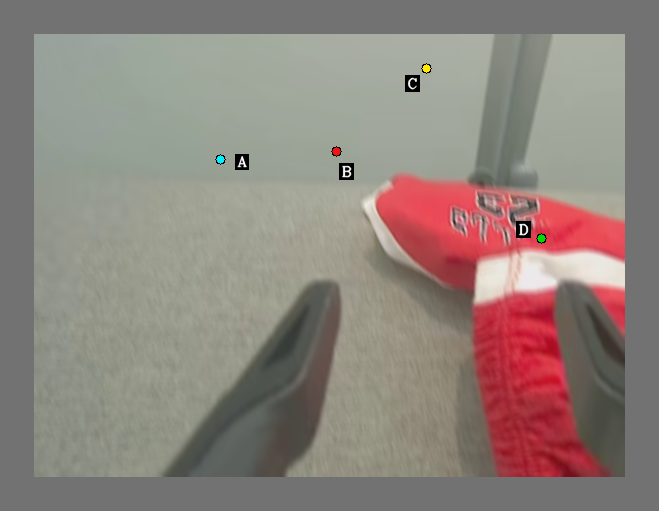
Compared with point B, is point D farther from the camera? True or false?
False.
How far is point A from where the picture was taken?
Around 642 millimeters.
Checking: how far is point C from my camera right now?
Estimated at 576 millimeters.
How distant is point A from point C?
I'd say 251 millimeters.
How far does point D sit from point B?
~432 millimeters
